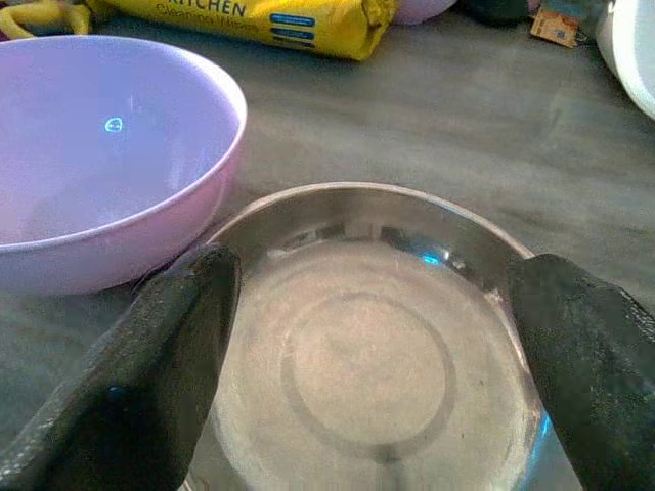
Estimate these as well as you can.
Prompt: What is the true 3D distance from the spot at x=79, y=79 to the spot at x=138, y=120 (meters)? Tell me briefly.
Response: About 0.03 m, straight-line.

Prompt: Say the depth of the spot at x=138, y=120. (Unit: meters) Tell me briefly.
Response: About 0.22 m from the camera.

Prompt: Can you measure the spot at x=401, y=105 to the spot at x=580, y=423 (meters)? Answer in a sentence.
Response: It's about 0.28 m.

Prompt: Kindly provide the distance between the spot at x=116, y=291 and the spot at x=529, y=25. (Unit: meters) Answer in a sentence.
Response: It's about 0.51 m.

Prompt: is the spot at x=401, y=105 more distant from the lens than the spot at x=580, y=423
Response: Yes.

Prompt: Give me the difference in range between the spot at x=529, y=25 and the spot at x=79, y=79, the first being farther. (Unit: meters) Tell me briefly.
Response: By about 0.27 m.

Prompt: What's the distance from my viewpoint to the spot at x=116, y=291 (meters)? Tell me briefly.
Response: Roughly 0.18 m from the viewpoint.

